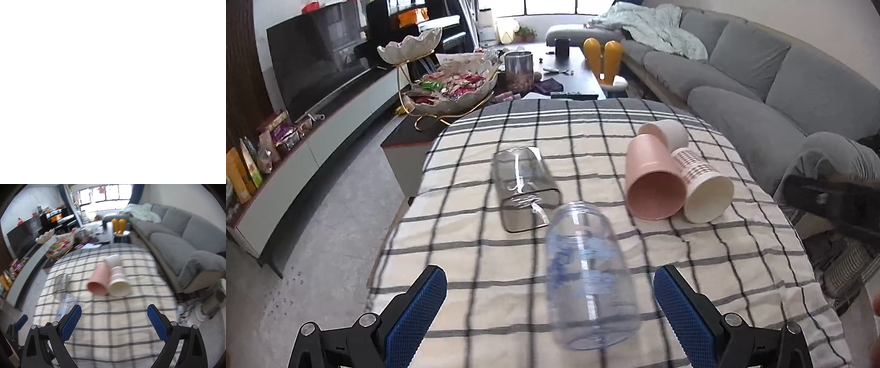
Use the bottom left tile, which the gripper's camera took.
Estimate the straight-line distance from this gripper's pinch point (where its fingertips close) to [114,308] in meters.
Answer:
0.145

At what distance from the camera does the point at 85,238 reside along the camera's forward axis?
755 mm

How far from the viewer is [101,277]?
26.8cm

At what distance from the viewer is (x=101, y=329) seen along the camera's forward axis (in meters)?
0.224

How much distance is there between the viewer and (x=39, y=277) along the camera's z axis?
1.168 meters

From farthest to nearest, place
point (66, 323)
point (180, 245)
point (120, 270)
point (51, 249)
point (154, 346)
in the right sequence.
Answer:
point (180, 245) → point (51, 249) → point (120, 270) → point (154, 346) → point (66, 323)

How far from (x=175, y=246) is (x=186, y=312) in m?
0.669

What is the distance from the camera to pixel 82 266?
0.413 m

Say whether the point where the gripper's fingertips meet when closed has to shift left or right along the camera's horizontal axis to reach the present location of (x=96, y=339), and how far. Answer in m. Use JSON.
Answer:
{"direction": "left", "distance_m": 0.053}

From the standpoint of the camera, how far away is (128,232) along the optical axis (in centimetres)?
127.4

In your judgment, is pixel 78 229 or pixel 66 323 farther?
pixel 78 229

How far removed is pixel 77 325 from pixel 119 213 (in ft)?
9.568

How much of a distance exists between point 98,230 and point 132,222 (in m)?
1.047

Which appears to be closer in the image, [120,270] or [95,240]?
[120,270]

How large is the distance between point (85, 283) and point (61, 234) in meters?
2.371

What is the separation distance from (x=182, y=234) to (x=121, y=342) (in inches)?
63.23

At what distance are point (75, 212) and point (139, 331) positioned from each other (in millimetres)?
3627

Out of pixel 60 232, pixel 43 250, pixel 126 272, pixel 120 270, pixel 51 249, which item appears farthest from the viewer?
pixel 60 232

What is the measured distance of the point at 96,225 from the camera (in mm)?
1306

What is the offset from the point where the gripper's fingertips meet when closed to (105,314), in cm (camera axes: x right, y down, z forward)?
(-2.9, 6.6, 12.5)

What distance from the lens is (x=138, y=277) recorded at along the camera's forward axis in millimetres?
339

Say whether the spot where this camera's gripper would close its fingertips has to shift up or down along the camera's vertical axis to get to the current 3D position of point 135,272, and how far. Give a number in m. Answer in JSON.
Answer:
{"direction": "up", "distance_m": 0.075}

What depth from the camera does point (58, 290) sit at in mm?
257

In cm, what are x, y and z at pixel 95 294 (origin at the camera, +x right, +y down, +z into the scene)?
(-6.6, 4.6, 29.9)

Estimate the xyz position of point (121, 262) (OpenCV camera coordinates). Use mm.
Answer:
(30, -72, 335)

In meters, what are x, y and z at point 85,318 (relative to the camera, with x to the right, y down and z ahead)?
(-0.091, 0.118, 0.247)

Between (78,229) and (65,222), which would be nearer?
(78,229)
